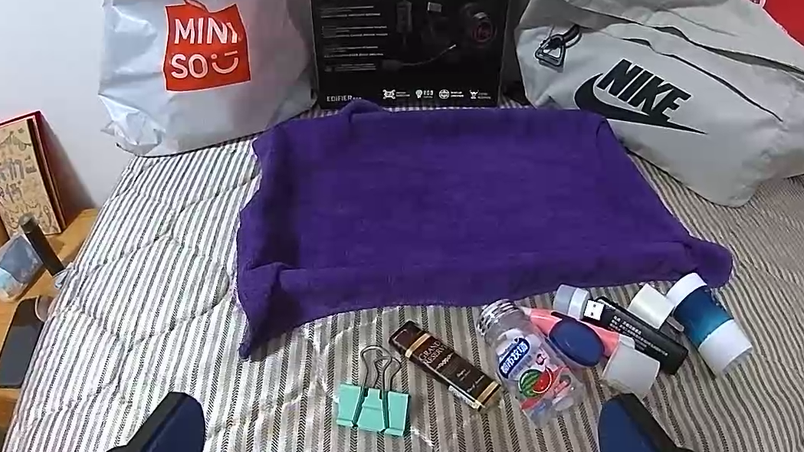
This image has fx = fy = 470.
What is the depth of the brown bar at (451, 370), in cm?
30.0
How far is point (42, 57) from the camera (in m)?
0.50
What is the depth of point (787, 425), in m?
0.24
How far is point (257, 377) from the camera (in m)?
0.29
